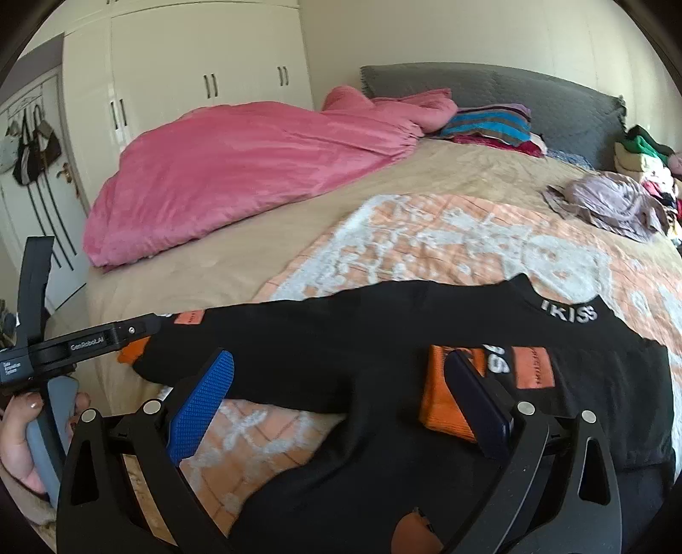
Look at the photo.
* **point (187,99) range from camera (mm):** 1457
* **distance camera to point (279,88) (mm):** 2078
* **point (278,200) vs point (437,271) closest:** point (437,271)
